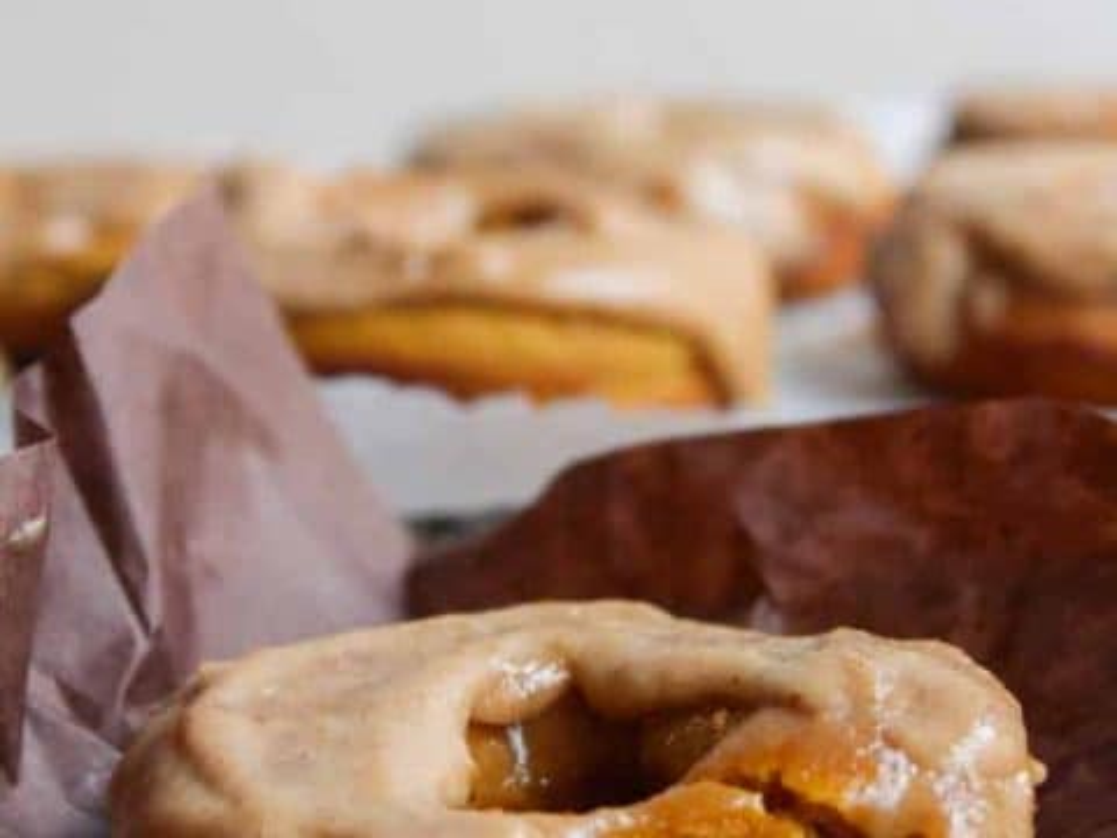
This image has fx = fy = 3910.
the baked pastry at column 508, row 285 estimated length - 76 millimetres
